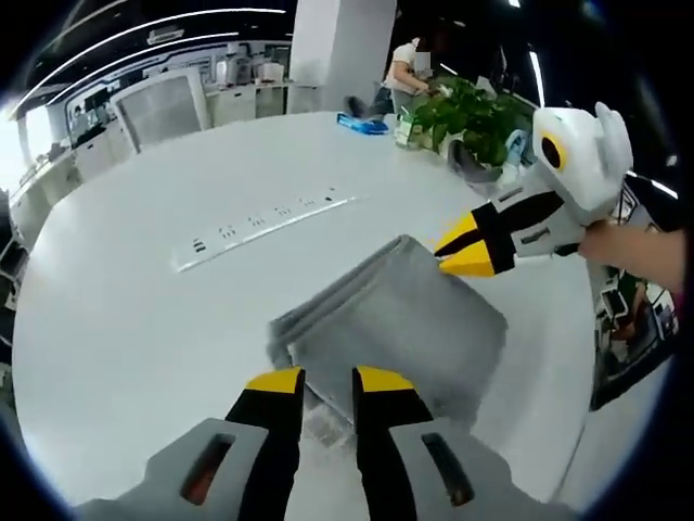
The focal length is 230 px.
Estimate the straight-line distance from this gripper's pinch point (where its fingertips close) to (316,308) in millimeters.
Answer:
38

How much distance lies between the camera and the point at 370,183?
401 millimetres

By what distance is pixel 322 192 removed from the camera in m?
0.36

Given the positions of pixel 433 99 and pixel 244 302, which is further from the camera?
pixel 433 99

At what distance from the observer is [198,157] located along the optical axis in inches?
16.56

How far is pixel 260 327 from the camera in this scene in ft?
0.64

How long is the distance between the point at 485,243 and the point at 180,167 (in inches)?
21.76

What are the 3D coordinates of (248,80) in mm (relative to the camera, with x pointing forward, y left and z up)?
(2180, 1190, 2453)

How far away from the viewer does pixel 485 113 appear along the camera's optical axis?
0.41 m

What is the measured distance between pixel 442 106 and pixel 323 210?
50.9 centimetres

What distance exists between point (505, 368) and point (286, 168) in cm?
46.3

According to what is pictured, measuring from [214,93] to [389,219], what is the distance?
2464 mm

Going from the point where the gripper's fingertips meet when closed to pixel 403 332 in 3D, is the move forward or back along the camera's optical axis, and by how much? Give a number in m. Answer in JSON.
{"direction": "forward", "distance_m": 0.026}

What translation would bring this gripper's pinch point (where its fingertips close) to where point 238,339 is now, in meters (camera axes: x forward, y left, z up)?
(0.058, 0.085, -0.016)

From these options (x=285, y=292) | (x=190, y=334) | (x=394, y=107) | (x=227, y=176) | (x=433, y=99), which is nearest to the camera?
(x=190, y=334)

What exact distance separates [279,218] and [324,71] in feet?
10.27

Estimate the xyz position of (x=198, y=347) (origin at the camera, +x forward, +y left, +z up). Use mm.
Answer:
(168, 124, -75)

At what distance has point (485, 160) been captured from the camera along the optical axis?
1.620ft

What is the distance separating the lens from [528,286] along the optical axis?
0.924ft

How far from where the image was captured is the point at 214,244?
0.827 ft

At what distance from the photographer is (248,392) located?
2.92 inches

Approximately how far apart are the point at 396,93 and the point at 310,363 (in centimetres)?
154.8

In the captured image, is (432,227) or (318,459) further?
(432,227)

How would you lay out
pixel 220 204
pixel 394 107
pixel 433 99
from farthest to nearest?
pixel 394 107 → pixel 433 99 → pixel 220 204

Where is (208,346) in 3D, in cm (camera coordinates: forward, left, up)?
(17.2, 11.4, -7.3)

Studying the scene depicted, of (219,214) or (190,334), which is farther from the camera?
(219,214)

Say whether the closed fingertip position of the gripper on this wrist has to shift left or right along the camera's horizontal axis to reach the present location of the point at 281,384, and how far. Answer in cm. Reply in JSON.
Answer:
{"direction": "left", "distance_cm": 2.1}
